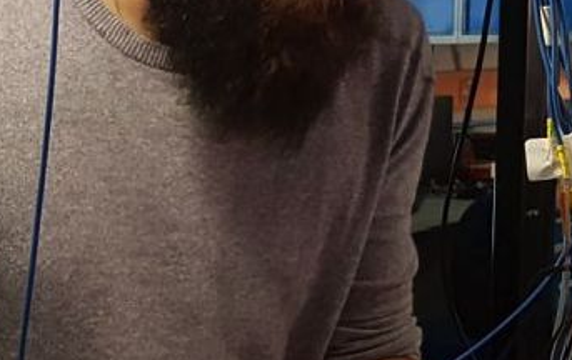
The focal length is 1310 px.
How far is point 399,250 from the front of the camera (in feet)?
4.21

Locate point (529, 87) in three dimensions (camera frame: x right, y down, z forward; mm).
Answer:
(363, -138, 1933)

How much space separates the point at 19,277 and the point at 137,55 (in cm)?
20

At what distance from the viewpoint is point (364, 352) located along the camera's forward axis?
4.15 ft

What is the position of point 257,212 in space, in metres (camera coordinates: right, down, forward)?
(-0.02, 0.03, 1.15)

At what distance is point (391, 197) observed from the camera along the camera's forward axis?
1269 millimetres

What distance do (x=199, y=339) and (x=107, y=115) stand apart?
21 cm

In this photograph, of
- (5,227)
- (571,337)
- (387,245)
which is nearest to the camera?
(5,227)

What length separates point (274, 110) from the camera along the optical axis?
1121 mm

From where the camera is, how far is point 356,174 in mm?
1213

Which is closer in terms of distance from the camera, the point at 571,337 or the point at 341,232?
the point at 341,232

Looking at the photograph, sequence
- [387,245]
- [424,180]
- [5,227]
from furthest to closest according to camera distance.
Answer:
[424,180] > [387,245] > [5,227]

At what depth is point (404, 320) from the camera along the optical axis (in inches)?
51.1

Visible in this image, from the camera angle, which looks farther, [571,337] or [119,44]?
[571,337]

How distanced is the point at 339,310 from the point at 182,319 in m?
0.19

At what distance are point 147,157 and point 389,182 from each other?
0.89ft

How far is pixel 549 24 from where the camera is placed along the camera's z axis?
1.30m

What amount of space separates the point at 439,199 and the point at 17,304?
241cm

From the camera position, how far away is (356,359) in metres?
1.27

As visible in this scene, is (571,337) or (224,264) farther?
(571,337)

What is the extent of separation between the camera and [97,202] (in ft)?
3.55

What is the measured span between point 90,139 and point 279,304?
0.75 feet

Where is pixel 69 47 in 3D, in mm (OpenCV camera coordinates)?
(-175, -108, 1083)
